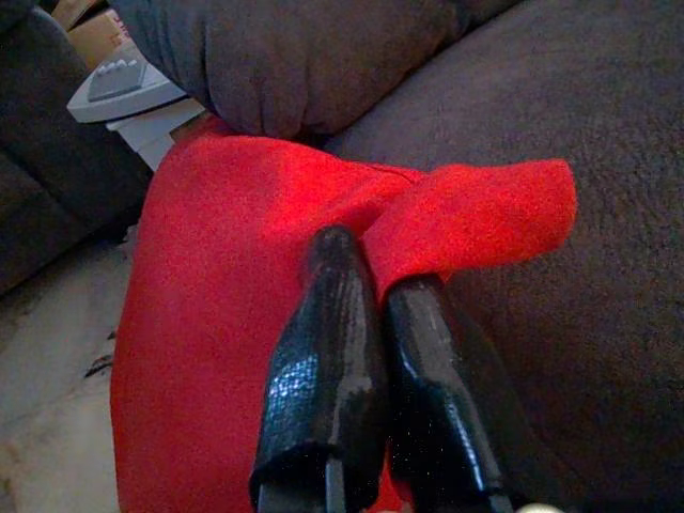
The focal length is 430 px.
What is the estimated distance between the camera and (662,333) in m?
0.124

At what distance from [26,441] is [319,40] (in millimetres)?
863

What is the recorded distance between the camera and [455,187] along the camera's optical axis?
0.277ft

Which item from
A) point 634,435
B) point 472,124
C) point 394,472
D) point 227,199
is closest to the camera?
point 394,472

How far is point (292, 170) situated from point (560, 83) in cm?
14.1

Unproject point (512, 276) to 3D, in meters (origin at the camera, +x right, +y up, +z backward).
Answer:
(0.062, -0.010, -0.155)

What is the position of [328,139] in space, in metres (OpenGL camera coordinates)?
(-0.008, 0.072, -0.282)

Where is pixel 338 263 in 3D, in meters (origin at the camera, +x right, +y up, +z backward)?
(0.000, -0.002, -0.072)

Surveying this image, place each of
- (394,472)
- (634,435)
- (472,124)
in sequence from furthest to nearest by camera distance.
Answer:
1. (472,124)
2. (634,435)
3. (394,472)

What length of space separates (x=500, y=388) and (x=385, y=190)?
0.225ft

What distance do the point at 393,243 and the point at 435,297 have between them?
0.014 metres

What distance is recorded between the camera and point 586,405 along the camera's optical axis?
0.455 ft

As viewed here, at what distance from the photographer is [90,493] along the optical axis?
2.091 feet

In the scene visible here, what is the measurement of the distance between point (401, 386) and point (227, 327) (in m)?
0.082

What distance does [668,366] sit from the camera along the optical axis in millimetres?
122

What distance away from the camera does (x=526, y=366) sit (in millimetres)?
150

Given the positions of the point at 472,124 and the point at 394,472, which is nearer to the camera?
the point at 394,472

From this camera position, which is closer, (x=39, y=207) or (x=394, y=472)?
(x=394, y=472)

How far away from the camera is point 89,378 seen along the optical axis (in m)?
0.789

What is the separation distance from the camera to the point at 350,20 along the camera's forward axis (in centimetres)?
23.6

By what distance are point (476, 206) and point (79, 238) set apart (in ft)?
3.373

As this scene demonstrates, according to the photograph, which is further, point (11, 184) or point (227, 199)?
point (11, 184)

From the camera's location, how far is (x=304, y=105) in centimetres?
24.9
